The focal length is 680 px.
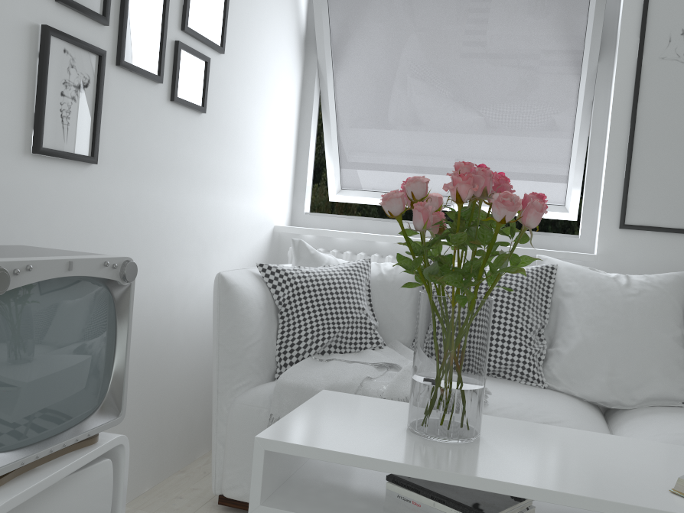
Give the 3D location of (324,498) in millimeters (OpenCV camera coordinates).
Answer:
(-38, 509, 1424)

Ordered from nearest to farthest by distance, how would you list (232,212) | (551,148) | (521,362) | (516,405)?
(516,405), (521,362), (232,212), (551,148)

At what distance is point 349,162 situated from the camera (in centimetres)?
359

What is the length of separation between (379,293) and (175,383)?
823 mm

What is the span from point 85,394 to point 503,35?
245 cm

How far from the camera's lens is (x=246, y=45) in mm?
2696

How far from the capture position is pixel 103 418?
137 centimetres

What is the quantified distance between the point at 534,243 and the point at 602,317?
2.45 feet

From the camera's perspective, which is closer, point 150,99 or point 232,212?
point 150,99

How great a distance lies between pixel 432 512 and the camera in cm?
139

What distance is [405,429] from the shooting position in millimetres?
1501

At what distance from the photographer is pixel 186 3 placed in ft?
7.26

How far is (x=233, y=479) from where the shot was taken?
2141 millimetres

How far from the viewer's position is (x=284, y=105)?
3.13 metres

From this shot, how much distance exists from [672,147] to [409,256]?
3.84ft

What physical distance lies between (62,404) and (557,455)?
98 cm

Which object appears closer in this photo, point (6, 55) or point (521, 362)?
point (6, 55)

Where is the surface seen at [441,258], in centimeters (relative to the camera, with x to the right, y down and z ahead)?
(22, 0, 146)

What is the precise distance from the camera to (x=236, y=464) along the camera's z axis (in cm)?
214

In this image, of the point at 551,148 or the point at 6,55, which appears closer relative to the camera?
the point at 6,55

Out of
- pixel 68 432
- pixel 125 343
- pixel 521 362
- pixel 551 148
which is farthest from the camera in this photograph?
pixel 551 148

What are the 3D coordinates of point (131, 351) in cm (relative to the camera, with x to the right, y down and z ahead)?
(-66, 30, 213)

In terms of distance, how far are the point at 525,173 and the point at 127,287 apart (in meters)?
2.41
